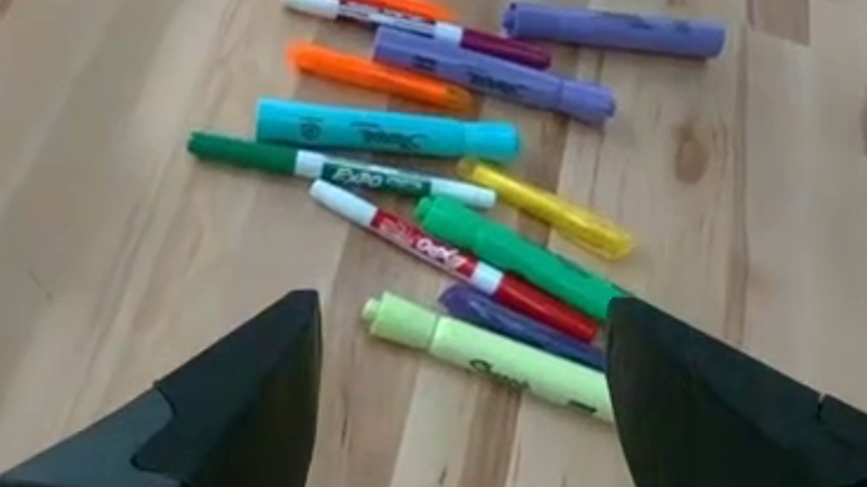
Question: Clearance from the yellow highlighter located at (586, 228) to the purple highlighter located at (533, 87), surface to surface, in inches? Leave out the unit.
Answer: 1.5

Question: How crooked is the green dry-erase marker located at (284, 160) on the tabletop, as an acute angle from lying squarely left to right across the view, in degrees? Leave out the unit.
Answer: 6

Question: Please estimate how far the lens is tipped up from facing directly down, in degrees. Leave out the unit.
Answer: 25

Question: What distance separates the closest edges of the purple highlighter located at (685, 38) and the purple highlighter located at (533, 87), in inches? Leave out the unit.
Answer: 1.0

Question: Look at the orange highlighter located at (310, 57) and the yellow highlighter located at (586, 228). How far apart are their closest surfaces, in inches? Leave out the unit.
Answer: 1.1

